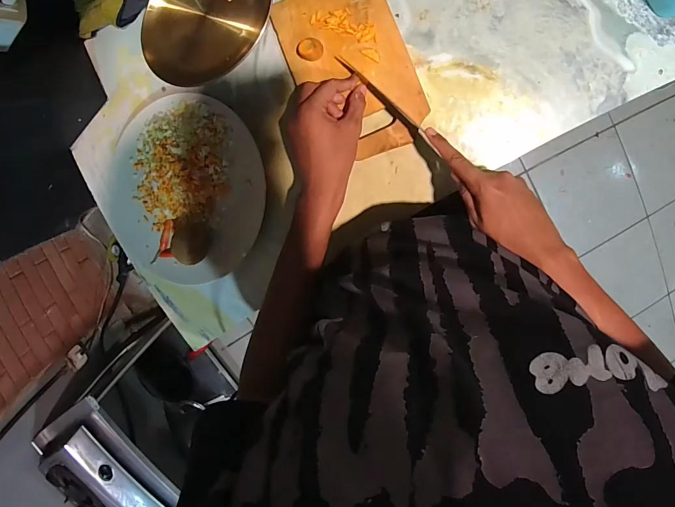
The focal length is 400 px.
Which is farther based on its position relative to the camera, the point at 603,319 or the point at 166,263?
the point at 166,263

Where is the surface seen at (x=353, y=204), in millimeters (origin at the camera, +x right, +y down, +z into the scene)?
(19, -60, 497)

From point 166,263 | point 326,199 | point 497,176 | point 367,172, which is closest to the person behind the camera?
point 497,176

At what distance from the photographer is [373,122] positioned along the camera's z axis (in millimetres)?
468

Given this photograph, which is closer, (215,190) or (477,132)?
(477,132)

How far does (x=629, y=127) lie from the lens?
1.160 meters

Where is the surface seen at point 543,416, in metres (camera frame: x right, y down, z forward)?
(0.105, 0.086, 0.177)

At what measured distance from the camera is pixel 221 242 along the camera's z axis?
0.526 meters

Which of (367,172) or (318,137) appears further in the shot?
(367,172)

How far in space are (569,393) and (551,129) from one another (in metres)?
0.369

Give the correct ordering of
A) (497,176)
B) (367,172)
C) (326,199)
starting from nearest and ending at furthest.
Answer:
(497,176), (326,199), (367,172)

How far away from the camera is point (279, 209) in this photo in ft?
1.676

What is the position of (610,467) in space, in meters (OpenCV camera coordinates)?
(0.127, 0.105, 0.139)

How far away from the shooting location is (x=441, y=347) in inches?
9.03

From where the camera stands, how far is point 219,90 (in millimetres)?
493

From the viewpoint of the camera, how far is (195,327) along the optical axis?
1.923 ft

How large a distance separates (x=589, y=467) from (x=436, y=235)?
257 millimetres

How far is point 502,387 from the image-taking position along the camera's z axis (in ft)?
0.657

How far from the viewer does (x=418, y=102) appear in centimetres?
43.4

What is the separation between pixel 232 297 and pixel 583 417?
1.598ft

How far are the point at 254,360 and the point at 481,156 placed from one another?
0.355 m

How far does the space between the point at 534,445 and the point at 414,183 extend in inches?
14.51

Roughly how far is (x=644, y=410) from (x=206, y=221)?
51.0 centimetres
